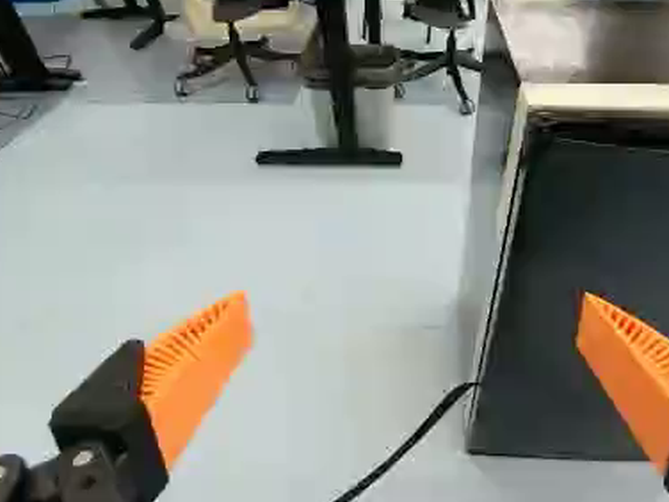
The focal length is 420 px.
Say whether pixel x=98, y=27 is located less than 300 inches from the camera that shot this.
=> Yes.
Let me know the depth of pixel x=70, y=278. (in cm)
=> ~147.0 centimetres.
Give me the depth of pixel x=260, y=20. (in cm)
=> ~258.0 centimetres.
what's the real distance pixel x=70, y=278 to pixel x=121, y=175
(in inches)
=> ~21.1 inches.
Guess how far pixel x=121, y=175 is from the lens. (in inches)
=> ~72.6 inches.
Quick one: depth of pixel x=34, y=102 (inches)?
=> ~96.3 inches.
